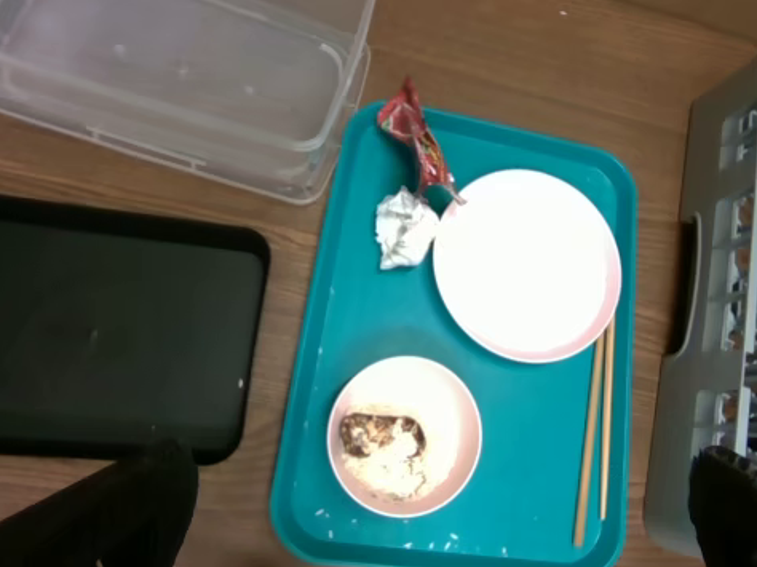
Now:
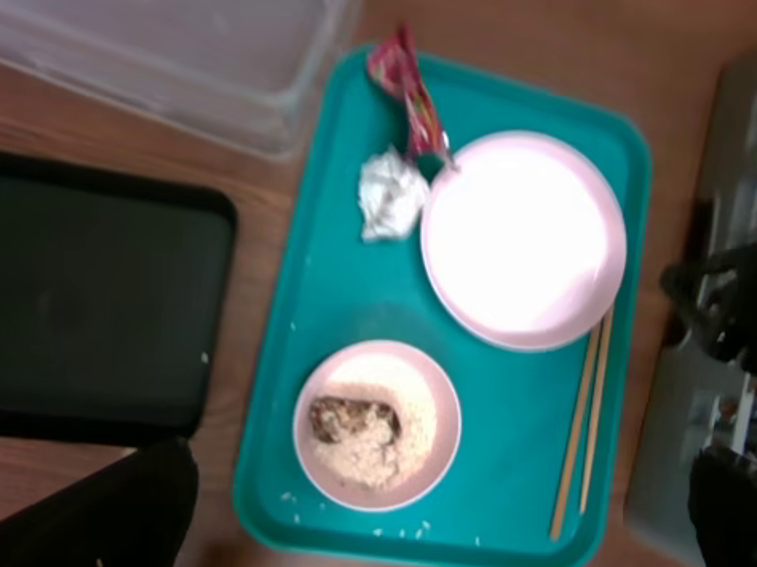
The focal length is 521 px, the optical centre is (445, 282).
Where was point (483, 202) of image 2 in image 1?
[487, 231]
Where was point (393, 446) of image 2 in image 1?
[419, 457]
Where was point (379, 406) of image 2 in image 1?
[404, 420]
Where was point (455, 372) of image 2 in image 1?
[473, 386]
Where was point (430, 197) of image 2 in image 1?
[440, 228]
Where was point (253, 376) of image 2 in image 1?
[286, 398]
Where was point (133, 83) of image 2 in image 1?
[177, 142]
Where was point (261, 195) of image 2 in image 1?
[289, 235]
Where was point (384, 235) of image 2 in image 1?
[400, 264]
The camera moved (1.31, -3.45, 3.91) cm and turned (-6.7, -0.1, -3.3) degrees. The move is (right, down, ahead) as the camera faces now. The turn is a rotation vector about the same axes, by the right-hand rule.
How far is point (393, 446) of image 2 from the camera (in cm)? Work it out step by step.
Same point in image 1: (419, 457)
Lens distortion: small
With the camera's turn undone = (419, 457) rotated by (6.7, 0.1, 3.3) degrees = (413, 390)
Disparity in y = 390 - 446 = -56 px
Pixels from centre = 390 - 282 = 108 px
Depth = (focal length · move down - pixels from centre · move ahead) / disparity = (521 · (-3.45) - 108 · 3.91) / (-56) = (-1797.45 - 422.28) / (-56) = -2219.73 / (-56) = 39.6 cm
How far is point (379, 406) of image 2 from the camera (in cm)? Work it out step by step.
Same point in image 1: (404, 420)
Lens distortion: small
With the camera's turn undone = (404, 420) rotated by (6.7, 0.1, 3.3) degrees = (400, 354)
Disparity in y = 354 - 406 = -52 px
Pixels from centre = 354 - 282 = 72 px
Depth = (focal length · move down - pixels from centre · move ahead) / disparity = (521 · (-3.45) - 72 · 3.91) / (-52) = (-1797.45 - 281.52) / (-52) = -2078.97 / (-52) = 40.0 cm
